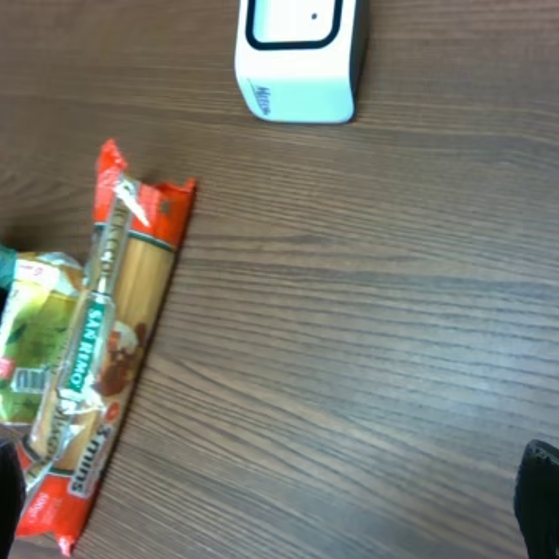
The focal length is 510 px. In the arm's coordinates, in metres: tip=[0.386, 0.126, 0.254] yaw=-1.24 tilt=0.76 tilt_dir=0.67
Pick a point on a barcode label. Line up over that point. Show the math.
Barcode label: pixel (30, 377)
Spot straight below the gripper: (388, 441)
Error right in the picture: about -0.257 m
Error up in the picture: about 0.043 m
Picture right, in the arm's axes = (cos(yaw), sin(yaw)) = (cos(-1.24), sin(-1.24)) = (0.325, -0.946)
Picture up, in the arm's axes = (-sin(yaw), cos(yaw)) = (0.946, 0.325)
Move = error right * picture right + error up * picture up = -0.257 * (0.325, -0.946) + 0.043 * (0.946, 0.325) = (-0.043, 0.257) m
Goal = tip + move = (0.386, 0.126) + (-0.043, 0.257) = (0.343, 0.383) m
Distance to move = sqrt((-0.043)^2 + 0.257^2) = 0.261 m
Already lined up (within 0.02 m)? 0.261 >= 0.02, so no
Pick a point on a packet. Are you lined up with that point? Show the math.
Packet: pixel (142, 211)
Spot straight below the gripper: (388, 441)
Error right in the picture: about -0.173 m
Error up in the picture: about 0.167 m
Picture right, in the arm's axes = (cos(yaw), sin(yaw)) = (cos(-1.24), sin(-1.24)) = (0.325, -0.946)
Picture up, in the arm's axes = (-sin(yaw), cos(yaw)) = (0.946, 0.325)
Move = error right * picture right + error up * picture up = -0.173 * (0.325, -0.946) + 0.167 * (0.946, 0.325) = (0.102, 0.218) m
Goal = tip + move = (0.386, 0.126) + (0.102, 0.218) = (0.488, 0.344) m
Distance to move = sqrt(0.102^2 + 0.218^2) = 0.241 m
Lined up (within 0.02 m)? 0.241 >= 0.02, so no
